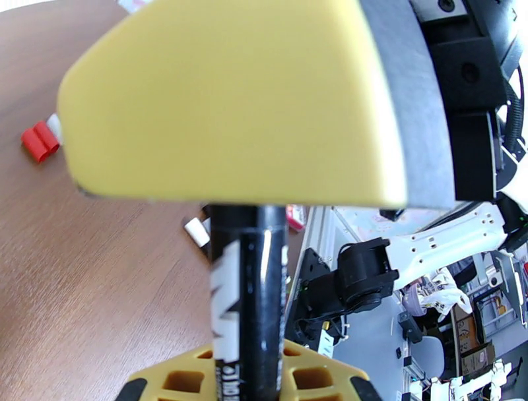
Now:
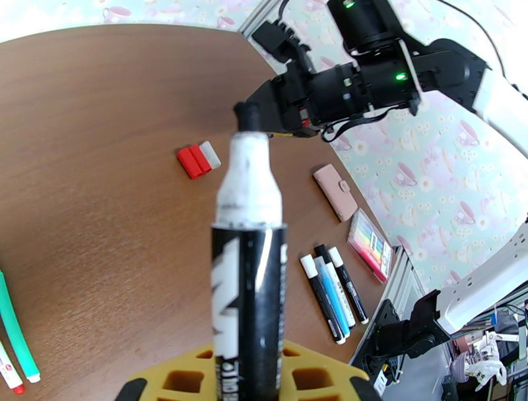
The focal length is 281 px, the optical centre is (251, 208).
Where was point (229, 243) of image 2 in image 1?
moved
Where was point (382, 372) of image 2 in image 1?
[325, 331]
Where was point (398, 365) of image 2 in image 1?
[342, 319]
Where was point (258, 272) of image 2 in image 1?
moved
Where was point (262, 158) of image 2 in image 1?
moved
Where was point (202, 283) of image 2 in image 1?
[67, 285]
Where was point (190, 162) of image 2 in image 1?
[34, 143]
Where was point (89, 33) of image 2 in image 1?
out of view
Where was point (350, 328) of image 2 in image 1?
hidden
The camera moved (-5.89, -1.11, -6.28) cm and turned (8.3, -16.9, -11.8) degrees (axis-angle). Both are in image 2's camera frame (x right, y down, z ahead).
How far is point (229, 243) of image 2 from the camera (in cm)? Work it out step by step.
Same point in image 1: it moved, so can't triangulate
Depth by eye ≈ 4.8 cm
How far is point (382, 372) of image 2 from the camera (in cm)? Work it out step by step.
Same point in image 1: (325, 331)
Lens distortion: too large to triangulate
Depth by eye ≈ 39.3 cm
